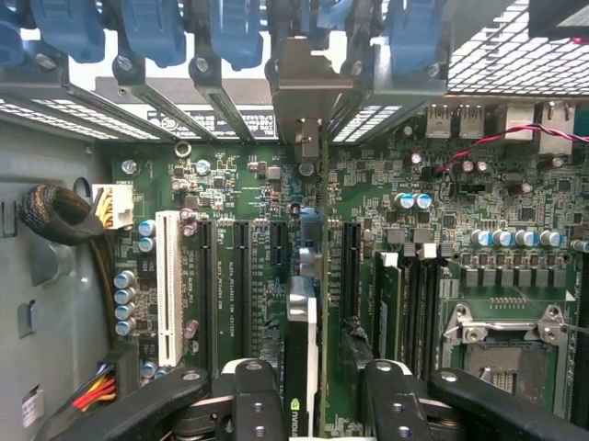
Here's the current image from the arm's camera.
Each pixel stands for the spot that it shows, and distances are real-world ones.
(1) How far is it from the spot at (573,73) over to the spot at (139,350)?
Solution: 24.9 centimeters
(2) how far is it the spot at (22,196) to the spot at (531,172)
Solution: 25.7 centimeters
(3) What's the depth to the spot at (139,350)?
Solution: 20.9 centimeters
